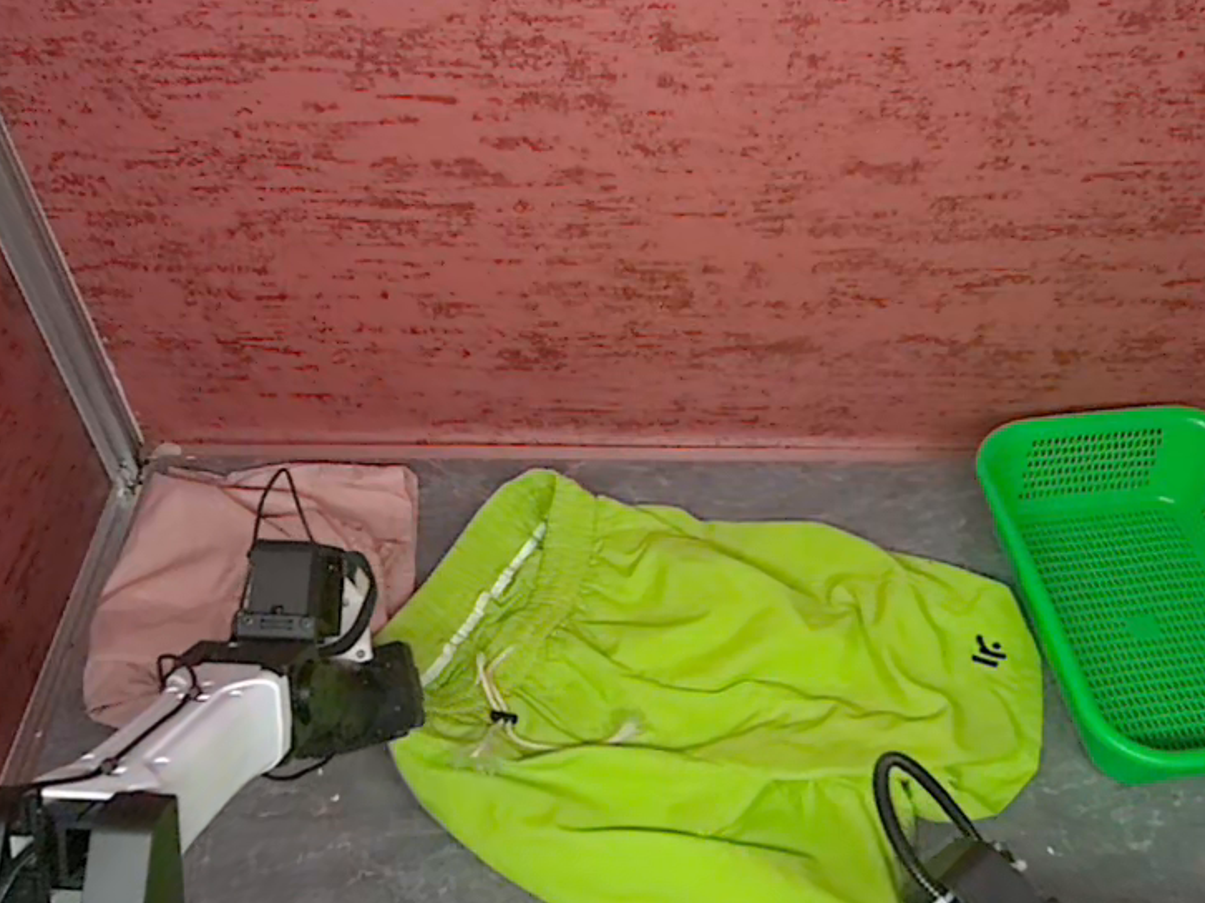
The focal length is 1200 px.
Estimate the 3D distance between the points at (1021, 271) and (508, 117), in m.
0.476
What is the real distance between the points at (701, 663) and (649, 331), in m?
0.327
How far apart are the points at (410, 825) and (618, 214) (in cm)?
54.3
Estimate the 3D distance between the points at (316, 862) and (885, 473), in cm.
66.2
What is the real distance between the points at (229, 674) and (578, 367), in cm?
59.6
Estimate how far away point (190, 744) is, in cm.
57.8
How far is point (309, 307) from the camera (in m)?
1.124
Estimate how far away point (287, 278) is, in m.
1.103
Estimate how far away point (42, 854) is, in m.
0.517
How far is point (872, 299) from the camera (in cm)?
111.4
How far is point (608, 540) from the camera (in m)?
1.142
